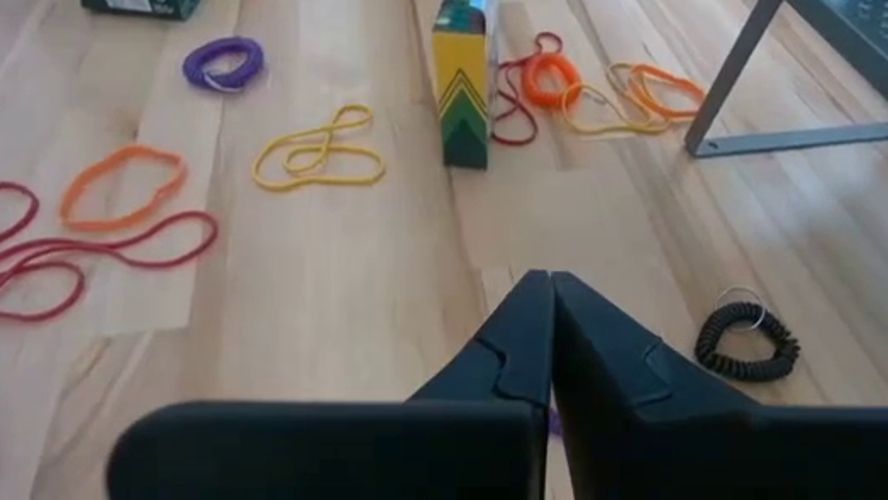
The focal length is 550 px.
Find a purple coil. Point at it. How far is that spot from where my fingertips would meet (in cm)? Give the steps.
Where the fingertips would meet: at (558, 291), depth ≈ 10.9 cm
Purple coil: at (217, 82), depth ≈ 36.2 cm
Ahead = object depth − fingertip depth = 36.2 − 10.9 = 25.3 cm
Right of the fingertips ≈ -20.1 cm
Down from the fingertips ≈ -9.6 cm
Straight-line distance = √(ahead² + right² + down²) = √(25.3² + (-20.1)² + (-9.6)²) = 33.7 cm
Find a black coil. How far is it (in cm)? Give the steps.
Location: (771, 370)
Edge pixels: (703, 327), (798, 359)
Size in pixels = √((798 − 703)² + (359 − 327)²) = 100 px
Actual size ≈ 4.9 cm
Distance from the camera = focal length × actual size / size in pixels = 550 × 4.9 / 100 = 26.9 cm
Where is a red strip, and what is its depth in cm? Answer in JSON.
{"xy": [44, 246], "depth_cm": 27.6}
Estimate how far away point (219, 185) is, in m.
0.314
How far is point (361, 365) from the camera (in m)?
0.256
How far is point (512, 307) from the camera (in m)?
0.085
